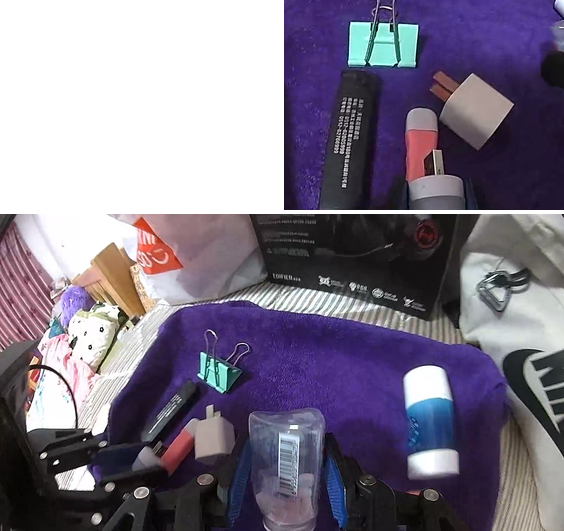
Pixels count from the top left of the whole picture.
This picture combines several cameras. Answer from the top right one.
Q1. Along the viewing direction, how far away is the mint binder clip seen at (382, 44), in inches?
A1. That's 6.7 inches.

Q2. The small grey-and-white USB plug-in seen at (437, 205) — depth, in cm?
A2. Somewhere near 10.7 centimetres.

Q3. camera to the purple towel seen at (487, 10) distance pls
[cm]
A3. The depth is 22.3 centimetres.

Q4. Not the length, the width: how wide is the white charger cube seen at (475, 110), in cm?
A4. Something like 2.9 centimetres.

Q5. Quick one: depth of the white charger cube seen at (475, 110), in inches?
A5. 5.7 inches.

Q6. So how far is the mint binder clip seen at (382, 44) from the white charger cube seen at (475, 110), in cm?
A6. The distance is about 7.0 centimetres.

